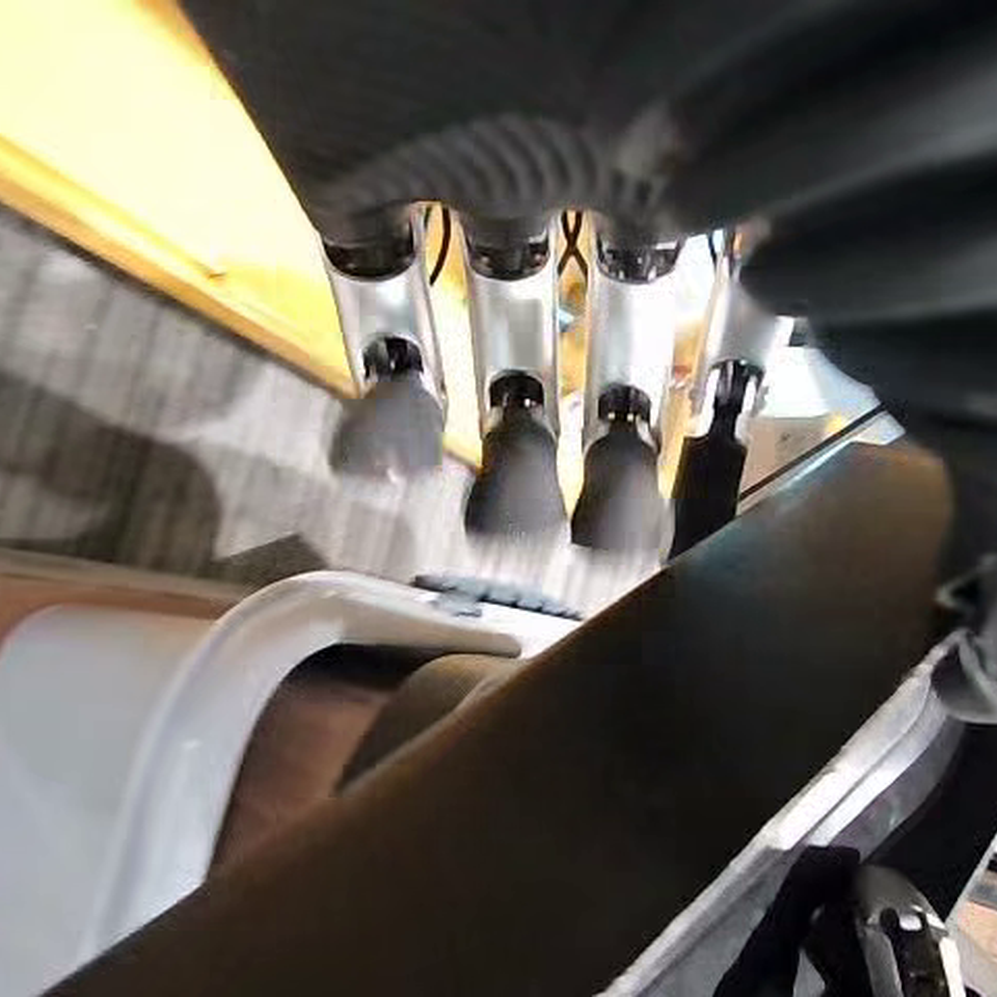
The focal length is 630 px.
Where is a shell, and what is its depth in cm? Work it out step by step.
Pixel: (605, 811)
Edge pixels: (477, 700), (645, 945)
Size in the image = sqrt((645 - 477)**2 + (945 - 700)**2) = 297 px
Actual size ~ 4.1 cm
Depth = focal length * actual size / size in the image = 630 * 4.1 / 297 = 8.7 cm
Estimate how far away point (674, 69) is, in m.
0.052
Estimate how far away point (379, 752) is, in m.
0.228
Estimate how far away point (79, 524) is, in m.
0.553
